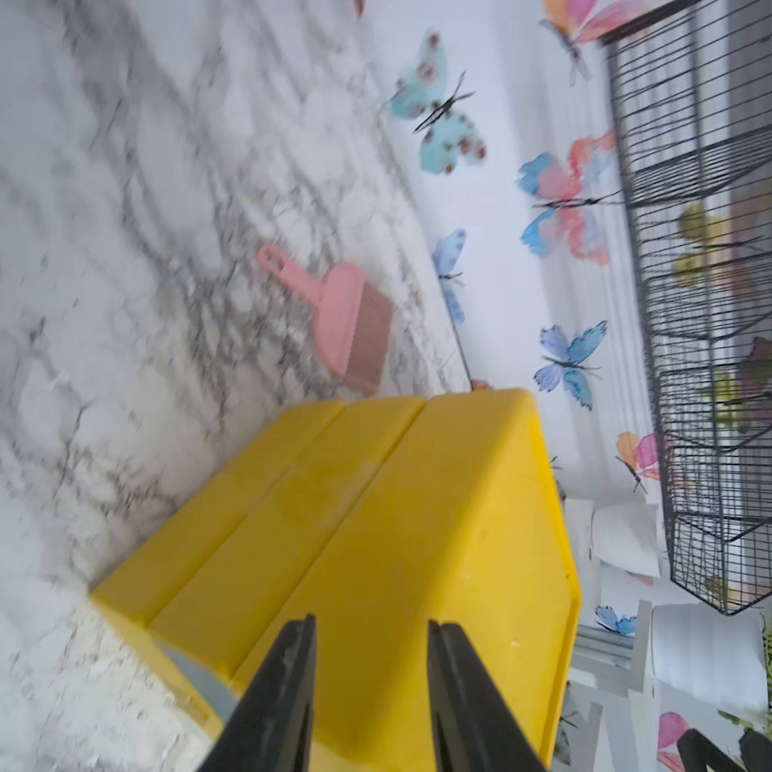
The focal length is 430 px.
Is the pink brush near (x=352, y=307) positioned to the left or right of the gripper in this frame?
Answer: left
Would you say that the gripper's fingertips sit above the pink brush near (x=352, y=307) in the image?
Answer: No.
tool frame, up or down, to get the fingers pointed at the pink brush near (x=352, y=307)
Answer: The gripper should go down.
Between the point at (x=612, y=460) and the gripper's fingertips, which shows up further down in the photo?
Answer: In the photo, the gripper's fingertips appear further down.
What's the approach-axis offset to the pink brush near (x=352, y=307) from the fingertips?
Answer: 394 mm from the fingertips.
